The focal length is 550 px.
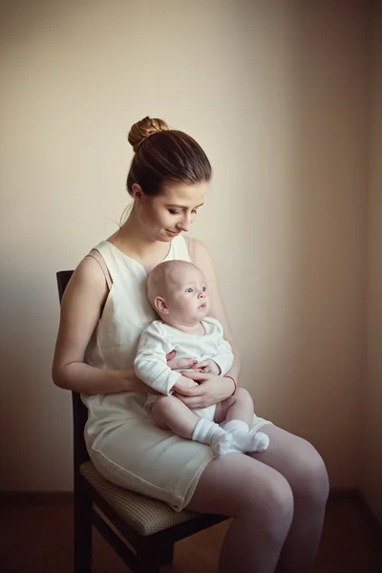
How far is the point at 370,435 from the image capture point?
2.21m

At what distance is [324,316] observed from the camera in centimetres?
220

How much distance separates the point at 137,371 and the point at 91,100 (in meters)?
1.18

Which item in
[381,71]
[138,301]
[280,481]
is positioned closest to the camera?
[280,481]

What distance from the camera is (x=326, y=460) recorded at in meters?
2.29

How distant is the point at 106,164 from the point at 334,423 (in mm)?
1397

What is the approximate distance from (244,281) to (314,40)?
37.2 inches

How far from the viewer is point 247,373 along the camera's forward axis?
7.38 ft

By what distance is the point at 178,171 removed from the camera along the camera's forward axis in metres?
1.43

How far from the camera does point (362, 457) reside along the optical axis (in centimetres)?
229

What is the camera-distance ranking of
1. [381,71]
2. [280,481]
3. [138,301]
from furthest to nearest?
[381,71] → [138,301] → [280,481]

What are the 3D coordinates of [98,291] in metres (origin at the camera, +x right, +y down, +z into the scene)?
(-0.25, 0.01, 1.50)

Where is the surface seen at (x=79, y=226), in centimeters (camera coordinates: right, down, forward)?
(-43, -23, 213)

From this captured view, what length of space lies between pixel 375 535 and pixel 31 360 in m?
1.49

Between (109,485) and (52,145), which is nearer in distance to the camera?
(109,485)

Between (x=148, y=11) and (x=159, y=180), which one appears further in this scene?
(x=148, y=11)

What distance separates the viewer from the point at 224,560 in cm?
123

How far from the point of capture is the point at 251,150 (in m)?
2.10

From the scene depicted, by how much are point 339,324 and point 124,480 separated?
47.3 inches

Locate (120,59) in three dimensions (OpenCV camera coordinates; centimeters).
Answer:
(-26, -85, 205)

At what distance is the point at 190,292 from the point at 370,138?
111 cm

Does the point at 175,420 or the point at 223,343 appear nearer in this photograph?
the point at 175,420

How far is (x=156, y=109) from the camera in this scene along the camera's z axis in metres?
2.07
